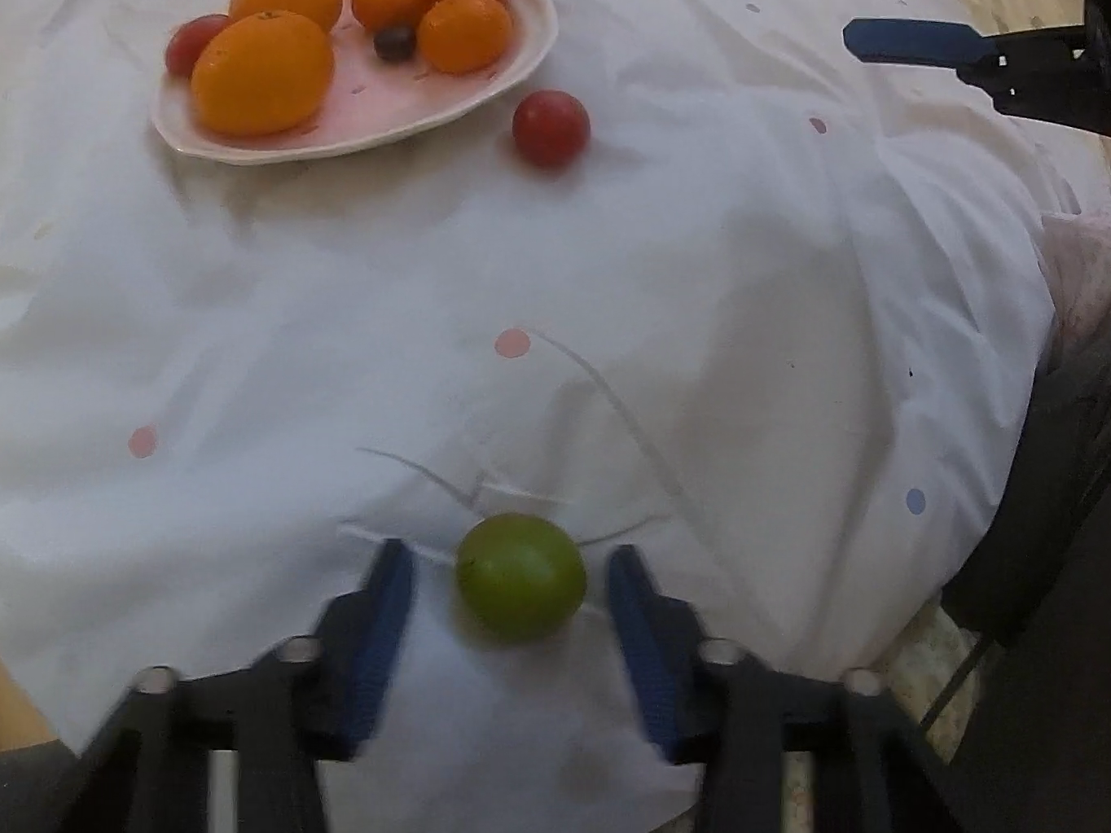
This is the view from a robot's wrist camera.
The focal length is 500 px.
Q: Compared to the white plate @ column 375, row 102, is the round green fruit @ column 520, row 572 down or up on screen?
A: Down
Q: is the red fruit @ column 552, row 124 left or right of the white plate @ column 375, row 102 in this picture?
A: Right
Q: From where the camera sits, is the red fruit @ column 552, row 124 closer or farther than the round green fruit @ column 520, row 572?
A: Farther
